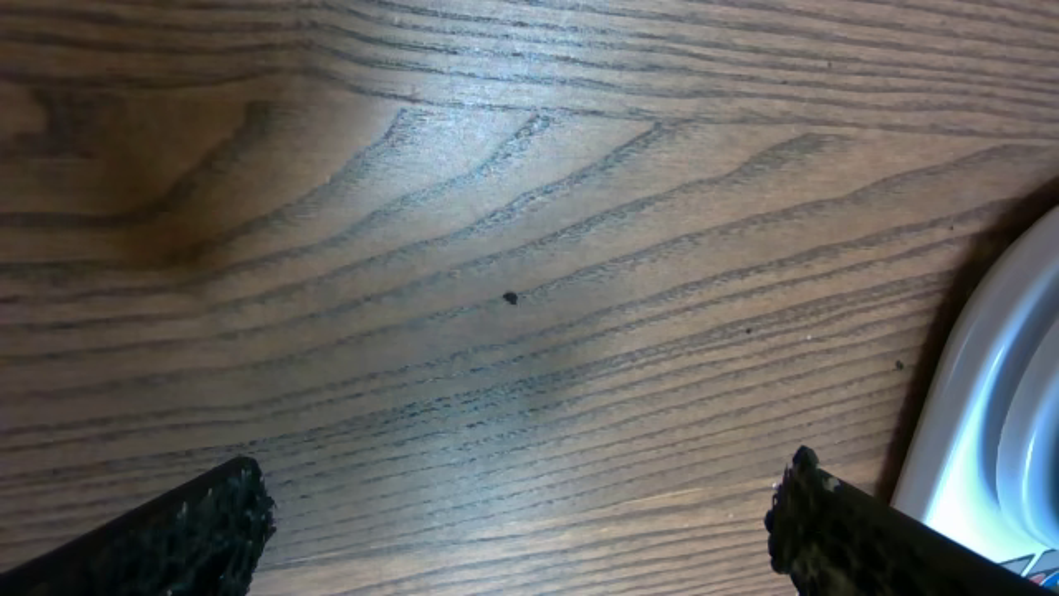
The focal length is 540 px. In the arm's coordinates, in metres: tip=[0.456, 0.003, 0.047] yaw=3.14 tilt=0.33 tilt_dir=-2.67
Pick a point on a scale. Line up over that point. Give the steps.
Scale: at (980, 474)
Spot straight below the gripper: (469, 366)
Offset right in the picture ≈ 0.183 m
Offset up in the picture ≈ -0.058 m
Picture right, in the arm's axes = (cos(yaw), sin(yaw)) = (cos(3.14), sin(3.14)) = (-1.000, 0.002)
Picture up, in the arm's axes = (-sin(yaw), cos(yaw)) = (-0.002, -1.000)
Move = offset right × picture right + offset up × picture up = 0.183 × (-1.000, 0.002) + (-0.058) × (-0.002, -1.000) = (-0.183, 0.058) m
New position = tip + move = (0.456, 0.003) + (-0.183, 0.058) = (0.273, 0.061) m
Length of the move = √((-0.183)² + 0.058²) = 0.192 m
Lined up already (within 0.02 m)? 0.192 ≥ 0.02, so no
